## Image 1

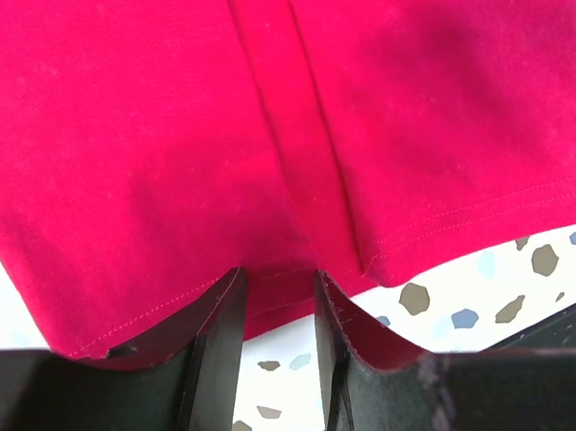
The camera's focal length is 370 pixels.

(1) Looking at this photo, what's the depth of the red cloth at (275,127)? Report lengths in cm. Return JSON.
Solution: {"result_cm": 14.0}
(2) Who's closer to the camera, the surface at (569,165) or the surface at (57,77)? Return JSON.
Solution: {"result": "surface at (57,77)"}
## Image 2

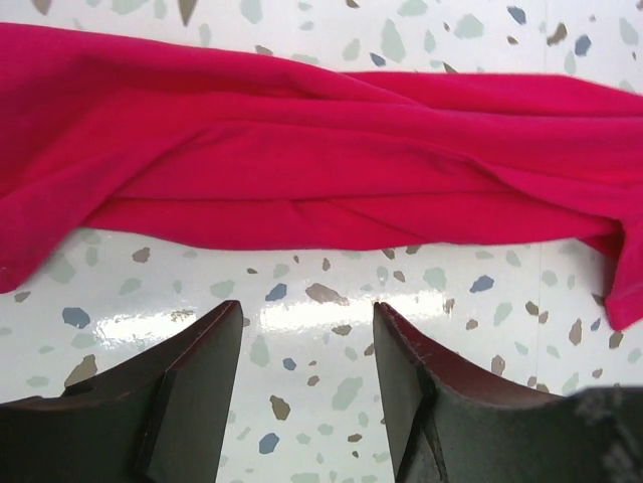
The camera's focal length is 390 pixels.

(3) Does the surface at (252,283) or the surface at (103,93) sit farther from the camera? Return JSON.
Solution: {"result": "surface at (252,283)"}
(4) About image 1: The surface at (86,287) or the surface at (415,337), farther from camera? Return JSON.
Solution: {"result": "surface at (415,337)"}
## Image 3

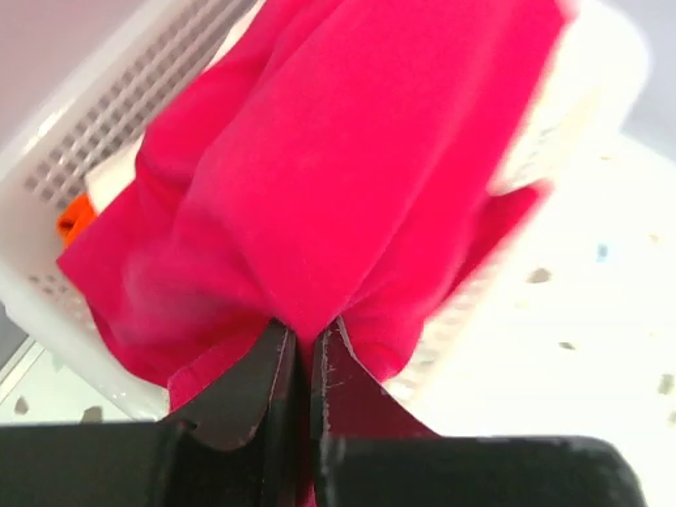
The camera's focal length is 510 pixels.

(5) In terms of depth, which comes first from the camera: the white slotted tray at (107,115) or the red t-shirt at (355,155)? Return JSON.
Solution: {"result": "red t-shirt"}
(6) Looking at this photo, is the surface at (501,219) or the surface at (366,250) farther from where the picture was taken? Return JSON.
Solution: {"result": "surface at (501,219)"}
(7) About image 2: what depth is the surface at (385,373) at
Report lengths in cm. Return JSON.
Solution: {"result_cm": 12.1}
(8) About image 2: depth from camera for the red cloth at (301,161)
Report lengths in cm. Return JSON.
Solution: {"result_cm": 23.3}
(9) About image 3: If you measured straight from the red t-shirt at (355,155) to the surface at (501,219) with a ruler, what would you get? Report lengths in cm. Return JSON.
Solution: {"result_cm": 18.1}
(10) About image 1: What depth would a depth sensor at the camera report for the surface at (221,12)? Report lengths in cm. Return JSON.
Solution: {"result_cm": 12.4}
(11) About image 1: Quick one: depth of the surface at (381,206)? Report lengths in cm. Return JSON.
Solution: {"result_cm": 14.8}
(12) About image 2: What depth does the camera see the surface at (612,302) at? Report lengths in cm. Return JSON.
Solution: {"result_cm": 30.1}
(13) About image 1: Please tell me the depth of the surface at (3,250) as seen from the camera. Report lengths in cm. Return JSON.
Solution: {"result_cm": 13.6}
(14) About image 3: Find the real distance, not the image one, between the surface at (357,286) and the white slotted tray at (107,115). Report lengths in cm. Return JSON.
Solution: {"result_cm": 24.1}
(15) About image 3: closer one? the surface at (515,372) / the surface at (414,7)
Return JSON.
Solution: {"result": "surface at (414,7)"}
